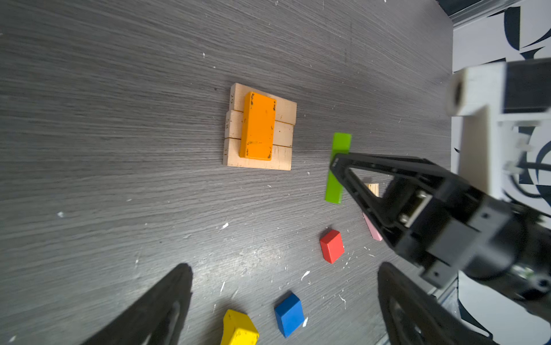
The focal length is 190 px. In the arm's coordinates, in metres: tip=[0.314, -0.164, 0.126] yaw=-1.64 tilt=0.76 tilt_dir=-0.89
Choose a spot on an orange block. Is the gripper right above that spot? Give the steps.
Orange block: at (257, 127)
Spot straight below the gripper: (212, 225)
Offset right in the picture ≈ 0.033 m
Offset up in the picture ≈ 0.087 m
Picture right, in the arm's axes = (cos(yaw), sin(yaw)) = (cos(-1.64), sin(-1.64)) = (-0.069, -0.998)
Picture up, in the arm's axes = (-sin(yaw), cos(yaw)) = (0.998, -0.069)
Move = offset right · picture right + offset up · picture up = 0.033 · (-0.069, -0.998) + 0.087 · (0.998, -0.069) = (0.085, -0.039) m
Goal = tip + move = (0.314, -0.164) + (0.085, -0.039) = (0.399, -0.203) m
Distance to move = √(0.085² + (-0.039)²) = 0.094 m
Lined up (within 0.02 m)? 0.094 ≥ 0.02, so no
